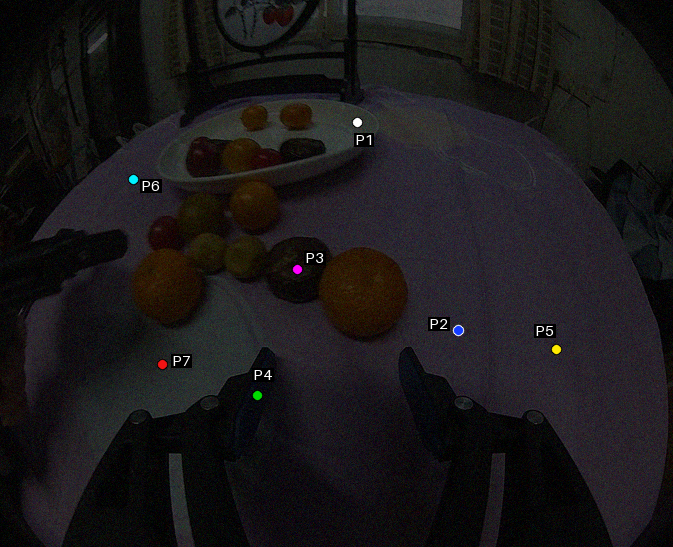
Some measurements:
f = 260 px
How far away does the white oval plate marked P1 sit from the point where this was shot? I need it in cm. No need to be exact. 27
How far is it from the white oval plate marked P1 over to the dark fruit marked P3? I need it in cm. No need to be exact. 24
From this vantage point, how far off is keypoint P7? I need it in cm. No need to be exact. 12
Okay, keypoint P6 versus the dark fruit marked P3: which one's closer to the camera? dark fruit marked P3
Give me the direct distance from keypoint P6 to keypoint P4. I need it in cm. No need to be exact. 36
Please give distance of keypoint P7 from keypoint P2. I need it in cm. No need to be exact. 17
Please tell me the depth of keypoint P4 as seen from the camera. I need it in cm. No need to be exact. 9
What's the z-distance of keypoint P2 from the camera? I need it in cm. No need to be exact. 13
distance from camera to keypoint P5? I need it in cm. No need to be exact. 12
